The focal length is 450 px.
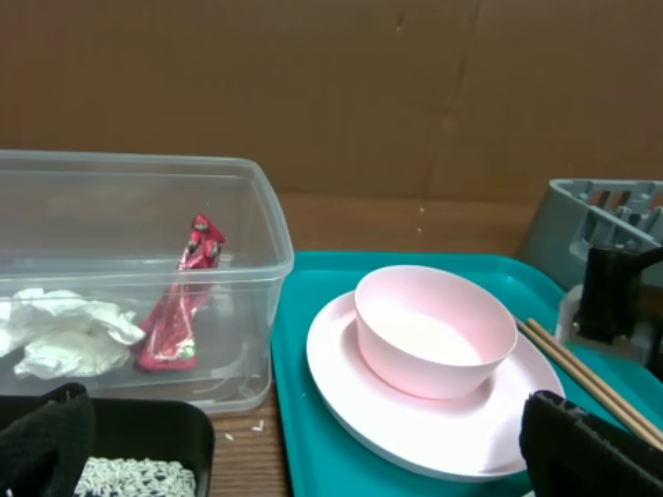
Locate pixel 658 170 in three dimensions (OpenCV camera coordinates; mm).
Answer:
(522, -125, 738)

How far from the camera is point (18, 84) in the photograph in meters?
0.499

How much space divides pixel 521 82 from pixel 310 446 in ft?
1.823

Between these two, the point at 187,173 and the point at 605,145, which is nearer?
the point at 187,173

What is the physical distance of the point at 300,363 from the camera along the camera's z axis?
33.7cm

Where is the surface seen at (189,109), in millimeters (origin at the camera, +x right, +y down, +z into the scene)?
(-176, -173, 550)

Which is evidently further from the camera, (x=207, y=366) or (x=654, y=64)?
(x=654, y=64)

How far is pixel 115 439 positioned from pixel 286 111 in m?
0.440

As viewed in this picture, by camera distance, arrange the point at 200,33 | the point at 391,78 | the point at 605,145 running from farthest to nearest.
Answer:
the point at 605,145
the point at 391,78
the point at 200,33

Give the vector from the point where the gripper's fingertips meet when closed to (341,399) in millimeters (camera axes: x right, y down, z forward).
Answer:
(12, 67, 205)

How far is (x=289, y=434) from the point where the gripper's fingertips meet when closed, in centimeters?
19.4

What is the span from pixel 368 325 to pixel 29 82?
48.8cm

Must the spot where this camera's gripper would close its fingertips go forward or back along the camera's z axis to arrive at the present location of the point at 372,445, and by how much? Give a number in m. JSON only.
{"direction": "forward", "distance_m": 0.175}

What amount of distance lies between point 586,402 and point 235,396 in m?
0.265

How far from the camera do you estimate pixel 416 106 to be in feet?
1.983

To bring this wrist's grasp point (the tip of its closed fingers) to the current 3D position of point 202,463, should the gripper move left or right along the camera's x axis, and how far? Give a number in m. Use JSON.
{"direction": "left", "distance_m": 0.063}

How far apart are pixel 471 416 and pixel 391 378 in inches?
2.36

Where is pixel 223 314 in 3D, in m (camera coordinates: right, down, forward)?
(-0.067, 0.040, 0.272)

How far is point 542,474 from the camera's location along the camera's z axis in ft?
0.294

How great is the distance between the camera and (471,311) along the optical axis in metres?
0.368

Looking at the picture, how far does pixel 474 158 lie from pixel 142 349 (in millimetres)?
539

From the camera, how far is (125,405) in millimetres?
233

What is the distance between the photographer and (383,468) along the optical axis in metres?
0.273

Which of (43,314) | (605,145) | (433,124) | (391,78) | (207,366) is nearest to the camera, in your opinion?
(43,314)

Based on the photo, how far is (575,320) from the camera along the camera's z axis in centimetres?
21.6

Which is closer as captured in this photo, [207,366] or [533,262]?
[207,366]

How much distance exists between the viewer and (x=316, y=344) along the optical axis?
1.092 feet
